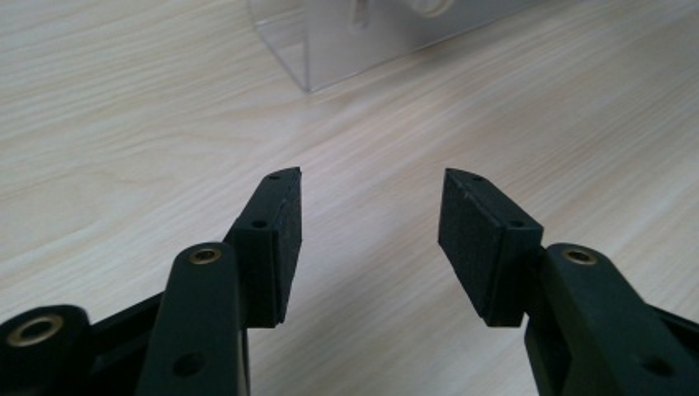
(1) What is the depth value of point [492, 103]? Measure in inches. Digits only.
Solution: 7.6
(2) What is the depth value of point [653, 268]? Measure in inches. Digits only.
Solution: 5.8
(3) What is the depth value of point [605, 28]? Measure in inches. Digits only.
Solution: 9.4
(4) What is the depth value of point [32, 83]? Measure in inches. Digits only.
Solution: 6.9
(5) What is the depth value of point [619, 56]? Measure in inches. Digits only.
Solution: 8.8
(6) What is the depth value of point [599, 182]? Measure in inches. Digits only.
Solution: 6.7
